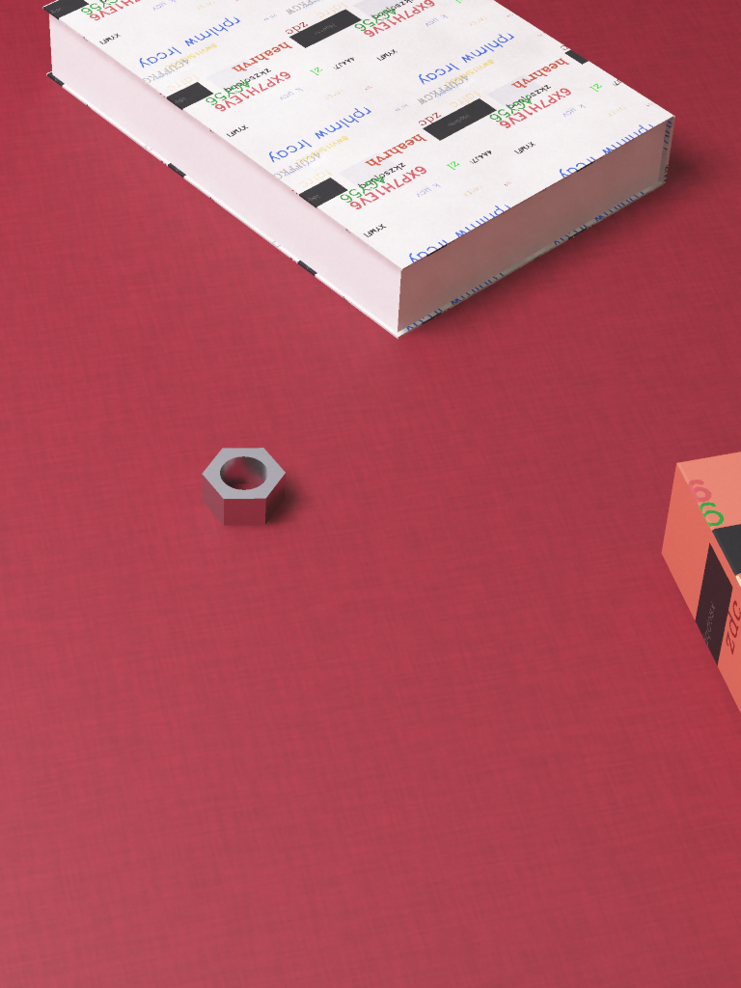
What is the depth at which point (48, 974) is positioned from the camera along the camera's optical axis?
80.8cm

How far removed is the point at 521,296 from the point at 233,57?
0.16 m

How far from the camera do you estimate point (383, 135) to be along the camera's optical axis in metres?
1.05

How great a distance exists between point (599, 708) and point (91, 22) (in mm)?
388

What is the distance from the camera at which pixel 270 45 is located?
1.09 metres

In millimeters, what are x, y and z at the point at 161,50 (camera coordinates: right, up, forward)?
(-85, 181, 1088)

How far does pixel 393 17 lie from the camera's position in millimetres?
1111

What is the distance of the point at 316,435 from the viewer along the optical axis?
3.217 feet

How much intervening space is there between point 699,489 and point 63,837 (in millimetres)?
243

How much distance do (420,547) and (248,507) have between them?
62 millimetres

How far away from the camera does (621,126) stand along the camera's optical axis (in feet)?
3.49

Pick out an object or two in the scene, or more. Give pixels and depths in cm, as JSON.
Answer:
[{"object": "book", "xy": [371, 132], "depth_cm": 105.4}]

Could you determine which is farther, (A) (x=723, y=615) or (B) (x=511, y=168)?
(B) (x=511, y=168)

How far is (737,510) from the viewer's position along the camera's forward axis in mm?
896

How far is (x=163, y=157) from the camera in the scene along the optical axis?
3.585 feet

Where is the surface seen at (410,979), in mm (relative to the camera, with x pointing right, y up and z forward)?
(12, -148, 812)

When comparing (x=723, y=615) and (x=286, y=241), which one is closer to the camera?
(x=723, y=615)

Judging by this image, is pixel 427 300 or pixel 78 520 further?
pixel 427 300
